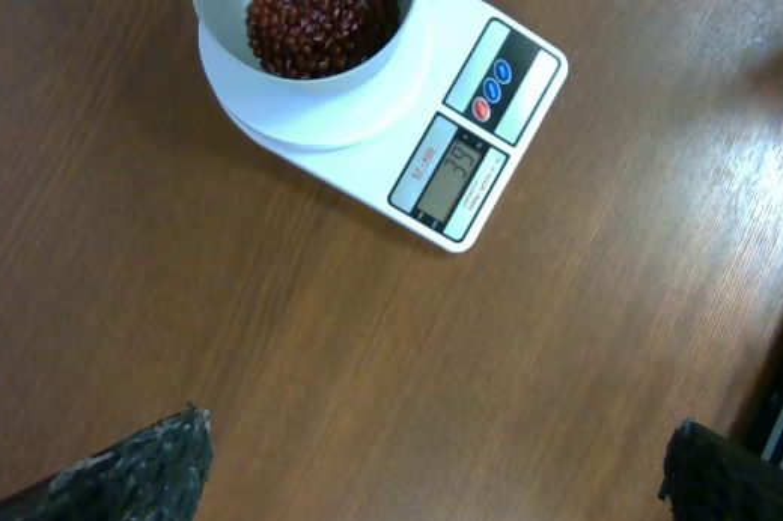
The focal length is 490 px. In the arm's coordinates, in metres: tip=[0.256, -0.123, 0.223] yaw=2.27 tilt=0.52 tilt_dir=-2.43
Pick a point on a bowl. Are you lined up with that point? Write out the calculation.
Bowl: at (226, 21)
Where the gripper would land: (448, 344)
Error right in the image: about -0.126 m
Error up in the image: about 0.184 m
Image right, in the arm's axes = (cos(yaw), sin(yaw)) = (cos(2.27), sin(2.27)) = (-0.644, 0.765)
Image up, in the arm's axes = (-sin(yaw), cos(yaw)) = (-0.765, -0.644)
Move = error right * image right + error up * image up = -0.126 * (-0.644, 0.765) + 0.184 * (-0.765, -0.644) = (-0.060, -0.215) m
New position = tip + move = (0.256, -0.123) + (-0.060, -0.215) = (0.196, -0.338) m
Distance to move = sqrt((-0.060)^2 + (-0.215)^2) = 0.223 m
Lined up (within 0.02 m)? 0.223 >= 0.02, so no
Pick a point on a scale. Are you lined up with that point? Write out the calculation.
Scale: at (413, 140)
Where the gripper would land: (448, 344)
Error right in the image: about -0.023 m
Error up in the image: about 0.132 m
Image right, in the arm's axes = (cos(yaw), sin(yaw)) = (cos(2.27), sin(2.27)) = (-0.644, 0.765)
Image up, in the arm's axes = (-sin(yaw), cos(yaw)) = (-0.765, -0.644)
Move = error right * image right + error up * image up = -0.023 * (-0.644, 0.765) + 0.132 * (-0.765, -0.644) = (-0.086, -0.103) m
New position = tip + move = (0.256, -0.123) + (-0.086, -0.103) = (0.170, -0.226) m
Distance to move = sqrt((-0.086)^2 + (-0.103)^2) = 0.134 m
Lined up (within 0.02 m)? 0.134 >= 0.02, so no
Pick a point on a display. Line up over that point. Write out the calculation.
Display: at (457, 167)
Where the gripper would land: (448, 344)
Error right in the image: about 0.005 m
Error up in the image: about 0.116 m
Image right, in the arm's axes = (cos(yaw), sin(yaw)) = (cos(2.27), sin(2.27)) = (-0.644, 0.765)
Image up, in the arm's axes = (-sin(yaw), cos(yaw)) = (-0.765, -0.644)
Move = error right * image right + error up * image up = 0.005 * (-0.644, 0.765) + 0.116 * (-0.765, -0.644) = (-0.092, -0.071) m
New position = tip + move = (0.256, -0.123) + (-0.092, -0.071) = (0.164, -0.194) m
Distance to move = sqrt((-0.092)^2 + (-0.071)^2) = 0.116 m
Already lined up (within 0.02 m)? 0.116 >= 0.02, so no
